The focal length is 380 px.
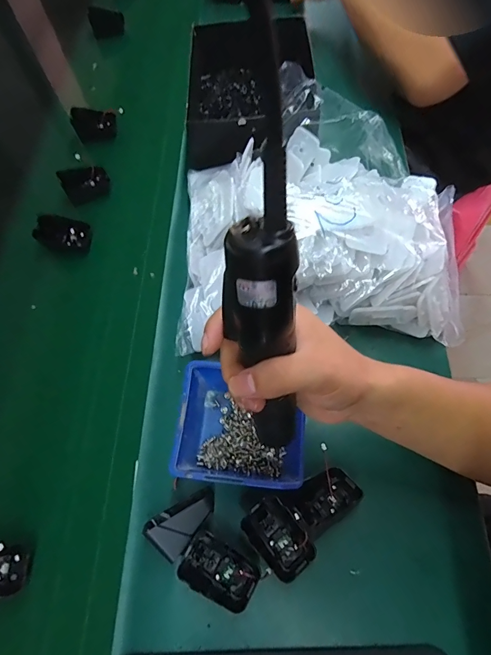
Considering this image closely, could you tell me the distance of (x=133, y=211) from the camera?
559 millimetres

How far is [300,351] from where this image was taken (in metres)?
0.235

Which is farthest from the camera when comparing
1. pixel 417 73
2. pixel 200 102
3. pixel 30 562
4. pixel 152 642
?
pixel 200 102

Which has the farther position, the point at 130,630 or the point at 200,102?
the point at 200,102

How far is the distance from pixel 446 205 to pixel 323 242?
17.2 centimetres

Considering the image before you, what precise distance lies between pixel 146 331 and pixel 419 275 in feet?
1.087

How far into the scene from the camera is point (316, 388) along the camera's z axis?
0.748 ft

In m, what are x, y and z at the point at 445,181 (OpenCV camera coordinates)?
(0.422, -0.309, 0.795)

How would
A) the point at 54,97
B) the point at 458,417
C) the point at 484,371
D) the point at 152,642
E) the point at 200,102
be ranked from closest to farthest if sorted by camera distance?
the point at 458,417
the point at 152,642
the point at 200,102
the point at 54,97
the point at 484,371

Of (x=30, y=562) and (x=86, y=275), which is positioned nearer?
(x=30, y=562)

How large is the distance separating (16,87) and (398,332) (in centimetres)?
126.9

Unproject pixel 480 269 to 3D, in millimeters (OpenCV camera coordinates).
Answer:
(844, -210, 1352)

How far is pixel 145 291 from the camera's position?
1.666 feet

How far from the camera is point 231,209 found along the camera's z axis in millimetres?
424

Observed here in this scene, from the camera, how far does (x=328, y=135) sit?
0.540 m

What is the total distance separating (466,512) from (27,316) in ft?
1.822

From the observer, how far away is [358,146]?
534 millimetres

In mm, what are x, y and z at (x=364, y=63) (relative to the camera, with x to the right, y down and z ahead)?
(201, -446, 634)

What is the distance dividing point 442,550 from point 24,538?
1.344 ft

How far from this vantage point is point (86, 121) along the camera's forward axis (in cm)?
62.5

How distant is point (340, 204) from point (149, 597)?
430 mm

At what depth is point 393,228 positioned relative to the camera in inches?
15.82

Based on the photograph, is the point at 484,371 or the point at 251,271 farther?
the point at 484,371
